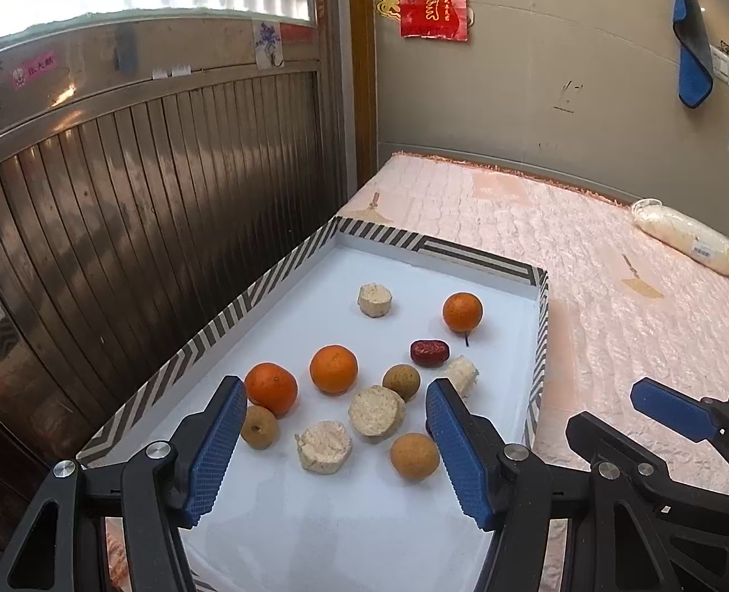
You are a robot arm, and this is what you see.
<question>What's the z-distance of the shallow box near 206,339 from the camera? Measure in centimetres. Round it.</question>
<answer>22</answer>
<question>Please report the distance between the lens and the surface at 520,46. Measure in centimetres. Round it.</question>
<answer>57</answer>
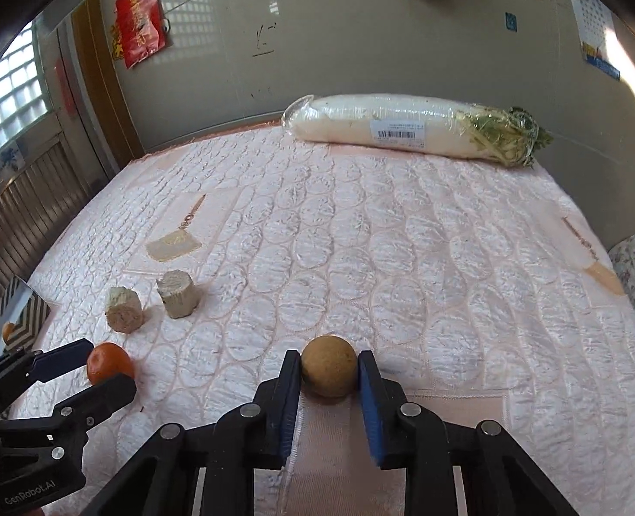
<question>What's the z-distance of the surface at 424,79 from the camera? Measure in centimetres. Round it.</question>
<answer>46</answer>
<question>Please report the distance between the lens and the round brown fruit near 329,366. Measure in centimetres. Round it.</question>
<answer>10</answer>
